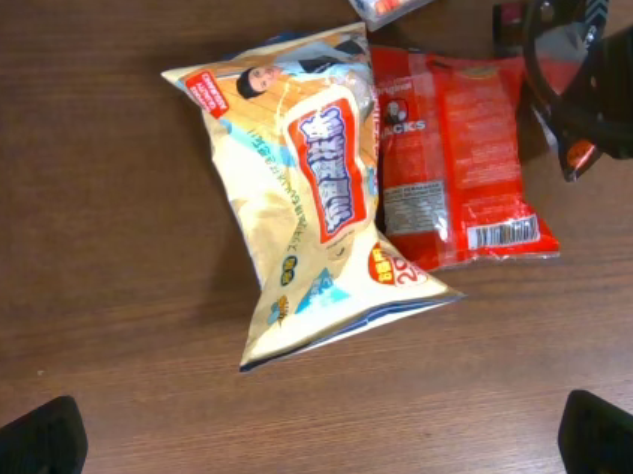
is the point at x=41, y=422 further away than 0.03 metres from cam Yes
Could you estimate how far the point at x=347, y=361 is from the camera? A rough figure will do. That's 33 centimetres.
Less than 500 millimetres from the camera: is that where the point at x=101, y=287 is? Yes
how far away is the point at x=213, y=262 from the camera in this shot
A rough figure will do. 32 centimetres, roughly.
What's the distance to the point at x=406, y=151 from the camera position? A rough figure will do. It's 31 centimetres away.
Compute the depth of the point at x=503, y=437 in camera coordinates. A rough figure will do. Maybe 33 centimetres.
